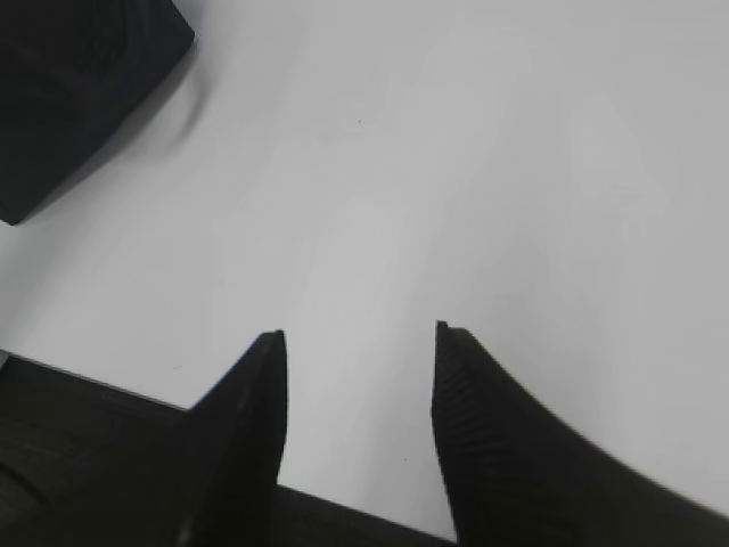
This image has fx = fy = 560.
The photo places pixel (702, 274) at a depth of 419 mm.
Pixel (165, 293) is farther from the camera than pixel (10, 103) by 60 mm.
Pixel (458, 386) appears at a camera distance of 99 mm.
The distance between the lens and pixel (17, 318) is 390 mm.
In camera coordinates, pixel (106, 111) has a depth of 415 mm.
